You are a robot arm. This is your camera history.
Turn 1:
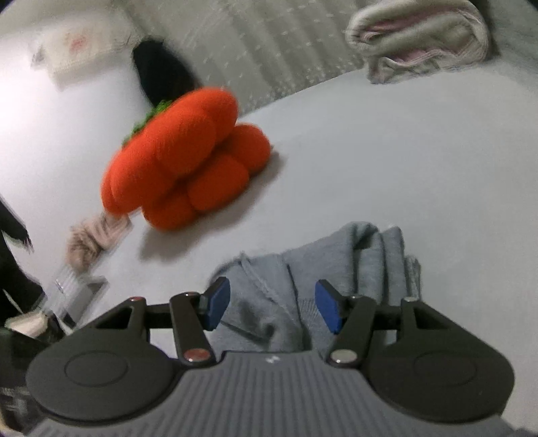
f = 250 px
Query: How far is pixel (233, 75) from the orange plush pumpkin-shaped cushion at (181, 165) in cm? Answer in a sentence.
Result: That's roughly 201.1 cm.
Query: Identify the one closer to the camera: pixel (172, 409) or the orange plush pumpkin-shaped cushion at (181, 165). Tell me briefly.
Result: Pixel (172, 409), by the look of it.
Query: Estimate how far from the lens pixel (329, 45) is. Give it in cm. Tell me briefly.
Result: Approximately 159.7 cm.
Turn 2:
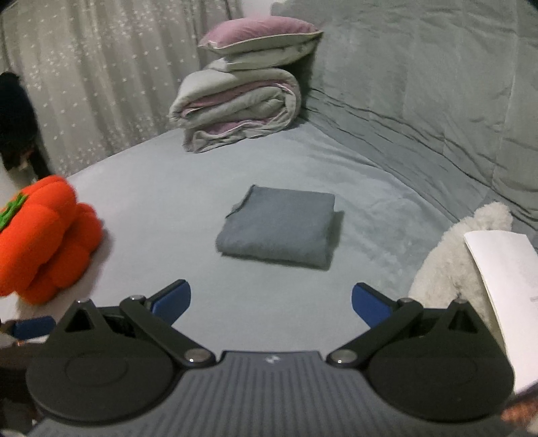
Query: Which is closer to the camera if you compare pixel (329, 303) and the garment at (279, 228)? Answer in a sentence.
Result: Pixel (329, 303) sits closer.
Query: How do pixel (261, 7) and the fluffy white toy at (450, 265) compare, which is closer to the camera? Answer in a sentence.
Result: The fluffy white toy at (450, 265) is closest.
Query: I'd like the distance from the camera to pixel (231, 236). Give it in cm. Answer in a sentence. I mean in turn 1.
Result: I'd estimate 40.6 cm.
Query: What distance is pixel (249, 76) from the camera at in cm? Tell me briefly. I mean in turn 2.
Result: 76.9 cm or so.
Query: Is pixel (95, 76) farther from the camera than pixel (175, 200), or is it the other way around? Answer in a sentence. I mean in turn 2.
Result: The more distant is pixel (95, 76).
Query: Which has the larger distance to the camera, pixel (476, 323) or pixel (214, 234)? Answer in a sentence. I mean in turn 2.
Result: I think pixel (214, 234).
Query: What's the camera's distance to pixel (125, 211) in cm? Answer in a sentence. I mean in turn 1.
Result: I'd say 40.0 cm.
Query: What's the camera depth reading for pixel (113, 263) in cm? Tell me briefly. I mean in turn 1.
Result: Close to 64.5 cm.
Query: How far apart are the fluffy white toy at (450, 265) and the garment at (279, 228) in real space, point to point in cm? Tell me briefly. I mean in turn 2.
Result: Around 27.1 cm, point to point.
